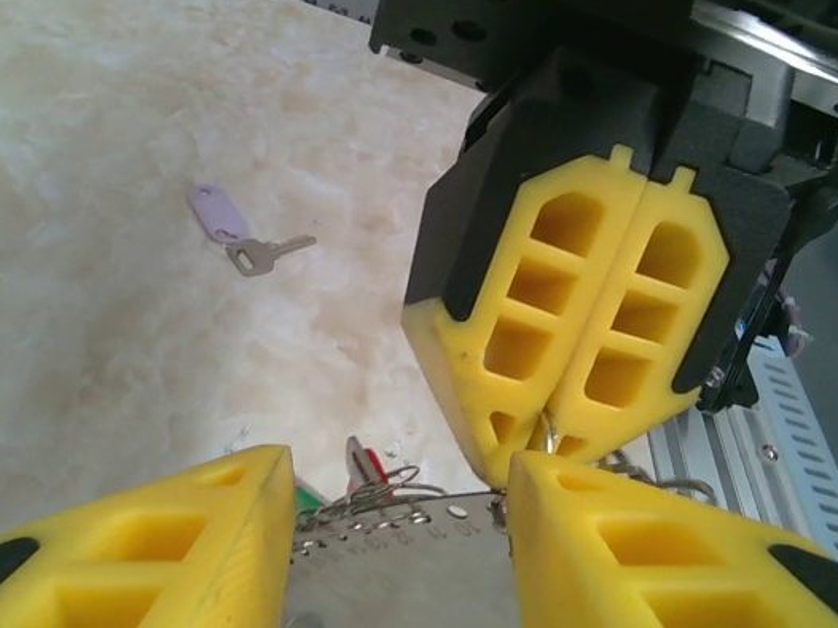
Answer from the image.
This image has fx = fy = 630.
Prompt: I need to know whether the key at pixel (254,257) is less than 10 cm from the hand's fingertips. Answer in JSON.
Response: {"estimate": false}

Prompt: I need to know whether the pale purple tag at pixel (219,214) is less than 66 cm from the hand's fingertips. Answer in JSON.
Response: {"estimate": true}

